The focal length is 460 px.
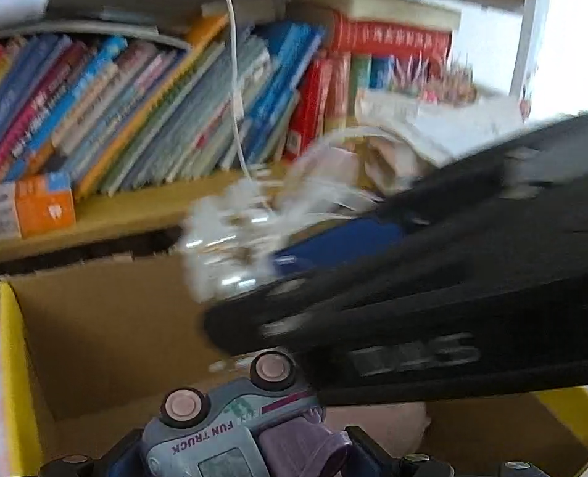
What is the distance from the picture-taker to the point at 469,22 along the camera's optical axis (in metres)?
0.619

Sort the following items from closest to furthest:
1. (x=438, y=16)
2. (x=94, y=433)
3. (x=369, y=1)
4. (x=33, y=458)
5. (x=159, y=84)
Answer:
(x=33, y=458) → (x=94, y=433) → (x=159, y=84) → (x=369, y=1) → (x=438, y=16)

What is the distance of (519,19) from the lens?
1.866 feet

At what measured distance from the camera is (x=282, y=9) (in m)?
0.606

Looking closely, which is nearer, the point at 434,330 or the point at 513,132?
the point at 434,330

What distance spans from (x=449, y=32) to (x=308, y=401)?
65.0 centimetres

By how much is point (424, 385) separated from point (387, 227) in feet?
0.284

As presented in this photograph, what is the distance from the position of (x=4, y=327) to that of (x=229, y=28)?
1.309 ft

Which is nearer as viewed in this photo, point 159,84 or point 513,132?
point 159,84

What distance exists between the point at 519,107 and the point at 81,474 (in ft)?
2.239

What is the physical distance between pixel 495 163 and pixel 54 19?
424 millimetres

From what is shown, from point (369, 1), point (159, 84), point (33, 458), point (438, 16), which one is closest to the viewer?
point (33, 458)

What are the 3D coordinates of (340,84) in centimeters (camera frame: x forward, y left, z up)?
(58.0, -6.3, 20.2)

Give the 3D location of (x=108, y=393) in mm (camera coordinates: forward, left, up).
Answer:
(273, 122, -99)

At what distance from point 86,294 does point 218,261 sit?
124 millimetres

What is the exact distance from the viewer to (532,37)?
0.548 m

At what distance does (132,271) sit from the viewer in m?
0.244

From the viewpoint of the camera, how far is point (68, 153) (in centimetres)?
43.8

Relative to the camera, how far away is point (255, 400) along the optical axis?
12.2 cm

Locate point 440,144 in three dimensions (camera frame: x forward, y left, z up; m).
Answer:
(0.452, -0.150, 0.100)

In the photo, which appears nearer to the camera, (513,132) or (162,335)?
(162,335)

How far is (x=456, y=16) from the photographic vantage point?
0.600 meters

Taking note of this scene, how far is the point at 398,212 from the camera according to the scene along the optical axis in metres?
0.149
